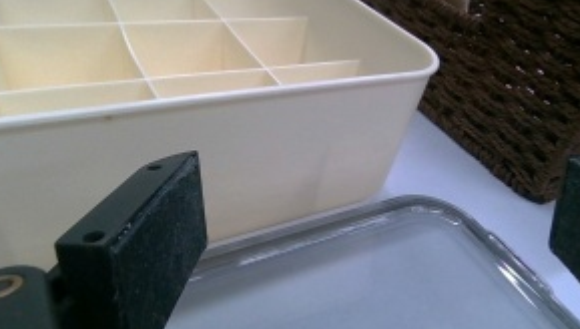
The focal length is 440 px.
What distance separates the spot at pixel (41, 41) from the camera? 22.9 centimeters.
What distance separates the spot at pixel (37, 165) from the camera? 13.1 centimeters.
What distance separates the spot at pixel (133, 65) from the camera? 21.8 centimeters.
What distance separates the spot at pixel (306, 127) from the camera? 16.6 centimeters.
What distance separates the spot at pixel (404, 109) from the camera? 18.5 centimeters.
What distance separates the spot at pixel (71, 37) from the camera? 23.4 centimeters.
